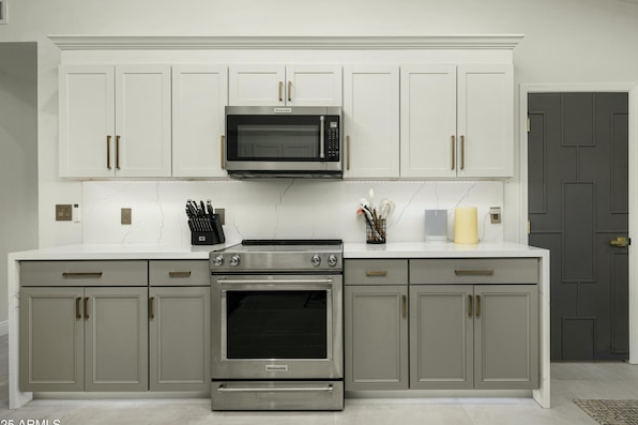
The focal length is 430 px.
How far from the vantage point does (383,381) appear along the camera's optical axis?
2.58m

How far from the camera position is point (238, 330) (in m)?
2.55

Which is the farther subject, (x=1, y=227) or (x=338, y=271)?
(x=1, y=227)

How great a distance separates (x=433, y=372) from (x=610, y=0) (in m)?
3.10

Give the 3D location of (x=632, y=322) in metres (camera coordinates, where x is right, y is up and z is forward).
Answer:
(2.41, -0.85, 3.28)

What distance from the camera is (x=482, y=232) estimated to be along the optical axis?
10.7 feet

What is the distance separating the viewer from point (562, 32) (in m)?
3.31

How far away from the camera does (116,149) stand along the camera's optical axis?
297 centimetres

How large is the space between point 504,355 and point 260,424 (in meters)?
1.49

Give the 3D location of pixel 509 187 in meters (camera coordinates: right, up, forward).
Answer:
(1.45, 0.19, 3.28)

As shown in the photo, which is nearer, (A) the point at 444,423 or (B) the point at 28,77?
(A) the point at 444,423

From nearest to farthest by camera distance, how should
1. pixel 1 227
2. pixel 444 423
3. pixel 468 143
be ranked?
1. pixel 444 423
2. pixel 468 143
3. pixel 1 227

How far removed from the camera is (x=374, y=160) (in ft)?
9.69

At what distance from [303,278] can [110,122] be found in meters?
1.71

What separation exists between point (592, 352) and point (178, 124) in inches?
138

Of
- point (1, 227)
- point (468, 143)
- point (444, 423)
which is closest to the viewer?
point (444, 423)

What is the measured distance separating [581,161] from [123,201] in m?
3.51

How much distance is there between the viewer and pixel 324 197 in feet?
10.7

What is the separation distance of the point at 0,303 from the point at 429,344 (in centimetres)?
412

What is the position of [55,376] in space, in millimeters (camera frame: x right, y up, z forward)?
(-1578, -980, 2613)

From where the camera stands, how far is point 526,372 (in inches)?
101

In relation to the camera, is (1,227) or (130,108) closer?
(130,108)

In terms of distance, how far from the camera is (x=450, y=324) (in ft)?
8.50
